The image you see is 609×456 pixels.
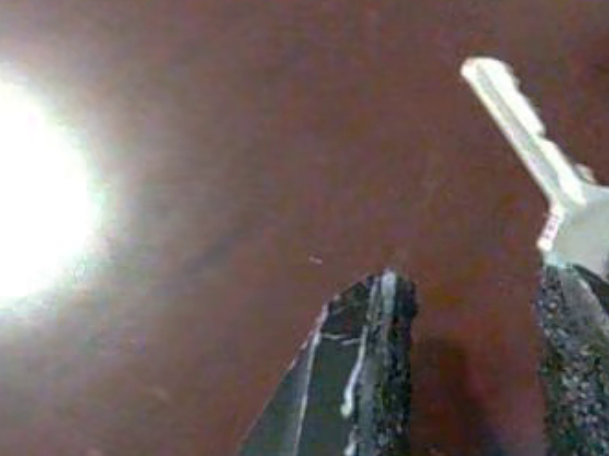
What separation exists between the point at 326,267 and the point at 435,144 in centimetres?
3.2

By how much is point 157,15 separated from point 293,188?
4.7 centimetres

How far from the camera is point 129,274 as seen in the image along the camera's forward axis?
138 millimetres

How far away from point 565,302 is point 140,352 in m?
0.073

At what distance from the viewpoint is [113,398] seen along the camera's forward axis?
130mm

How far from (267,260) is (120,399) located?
0.112ft

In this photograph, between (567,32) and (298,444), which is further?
(567,32)

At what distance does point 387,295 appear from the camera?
97 mm

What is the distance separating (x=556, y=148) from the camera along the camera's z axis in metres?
0.141

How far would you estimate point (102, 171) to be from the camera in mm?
145

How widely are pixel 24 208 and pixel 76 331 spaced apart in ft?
0.085

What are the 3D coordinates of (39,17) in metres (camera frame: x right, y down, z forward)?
(-0.053, -0.043, 0.157)

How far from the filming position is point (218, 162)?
14.5 cm

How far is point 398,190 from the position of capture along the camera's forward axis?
142 mm

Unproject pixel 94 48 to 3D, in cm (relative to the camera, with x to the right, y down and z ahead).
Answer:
(-4.1, -3.6, 15.4)

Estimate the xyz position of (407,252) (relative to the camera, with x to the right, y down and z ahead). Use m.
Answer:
(0.019, 0.004, 0.138)

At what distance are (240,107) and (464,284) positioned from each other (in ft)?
0.182

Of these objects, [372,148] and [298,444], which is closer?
[298,444]

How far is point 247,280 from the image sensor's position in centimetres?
13.7

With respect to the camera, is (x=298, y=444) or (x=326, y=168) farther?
(x=326, y=168)

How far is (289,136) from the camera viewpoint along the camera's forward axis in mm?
147
